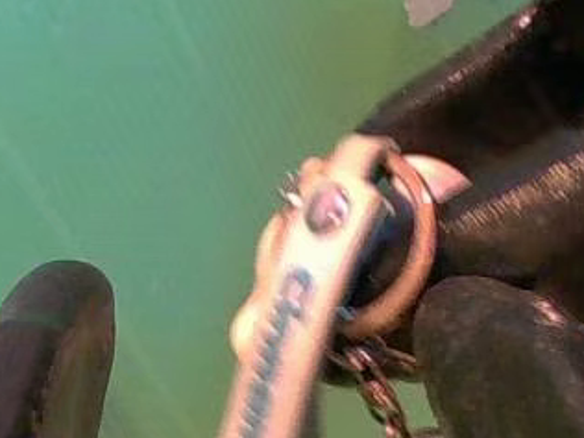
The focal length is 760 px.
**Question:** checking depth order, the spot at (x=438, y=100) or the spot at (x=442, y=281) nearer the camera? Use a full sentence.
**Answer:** Checking the spot at (x=438, y=100) against the spot at (x=442, y=281), the one with less depth is the spot at (x=442, y=281).

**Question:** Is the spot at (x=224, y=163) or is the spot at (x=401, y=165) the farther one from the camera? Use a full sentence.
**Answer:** Of the spot at (x=224, y=163) and the spot at (x=401, y=165), the camera is farther from the spot at (x=224, y=163).

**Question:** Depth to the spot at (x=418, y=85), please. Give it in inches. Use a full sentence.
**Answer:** The spot at (x=418, y=85) lies at roughly 5.7 inches from the camera.

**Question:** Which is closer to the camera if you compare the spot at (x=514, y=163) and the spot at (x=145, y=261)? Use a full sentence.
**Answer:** Of the spot at (x=514, y=163) and the spot at (x=145, y=261), the shallower in depth is the spot at (x=514, y=163).

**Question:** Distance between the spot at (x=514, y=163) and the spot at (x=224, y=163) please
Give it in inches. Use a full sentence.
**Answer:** Taking depth into account, the spot at (x=514, y=163) and the spot at (x=224, y=163) are 3.9 inches apart.

